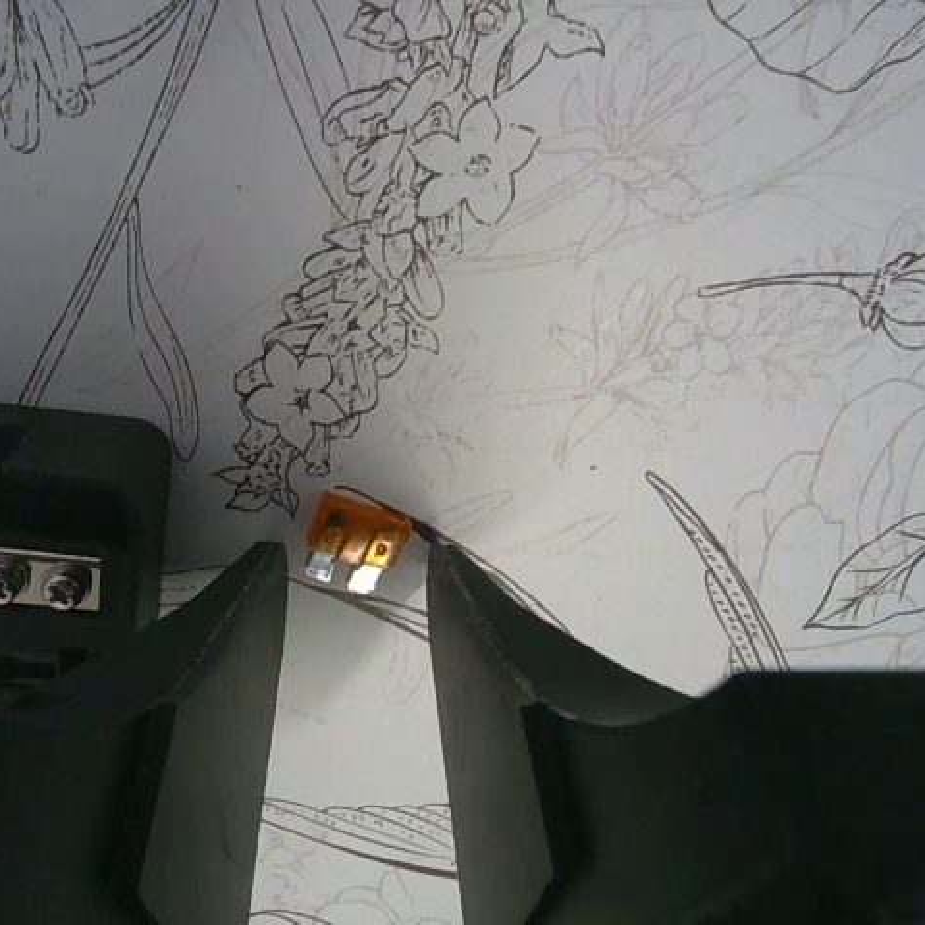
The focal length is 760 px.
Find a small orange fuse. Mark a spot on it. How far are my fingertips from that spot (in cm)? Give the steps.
Where the fingertips would meet: pixel (327, 556), depth ≈ 15.0 cm
Small orange fuse: pixel (355, 534), depth ≈ 15.2 cm
Forward = object depth - fingertip depth = 15.2 - 15.0 = 0.2 cm
Right of the fingertips ≈ 0.5 cm
Down from the fingertips ≈ -0.4 cm
Straight-line distance = sqrt(forward^2 + right^2 + down^2) = sqrt(0.2^2 + 0.5^2 + (-0.4)^2) = 0.7 cm
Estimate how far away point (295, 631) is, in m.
0.160
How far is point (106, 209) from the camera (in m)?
0.128
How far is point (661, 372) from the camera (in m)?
0.146
